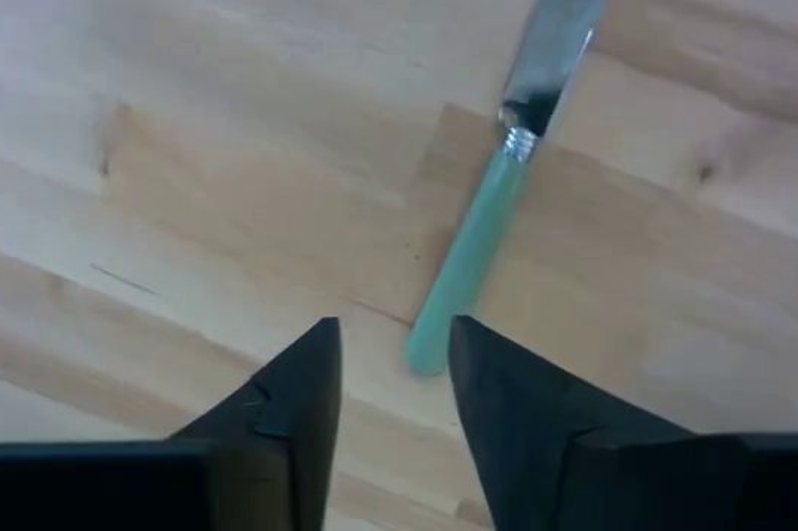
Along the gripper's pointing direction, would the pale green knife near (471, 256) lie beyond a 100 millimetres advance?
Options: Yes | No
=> No
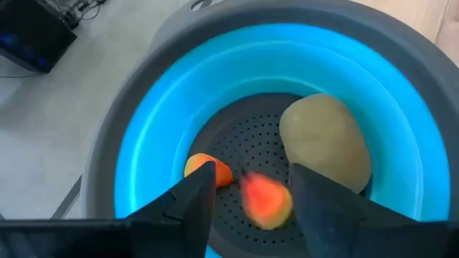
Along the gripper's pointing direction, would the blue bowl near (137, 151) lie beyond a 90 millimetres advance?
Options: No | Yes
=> No
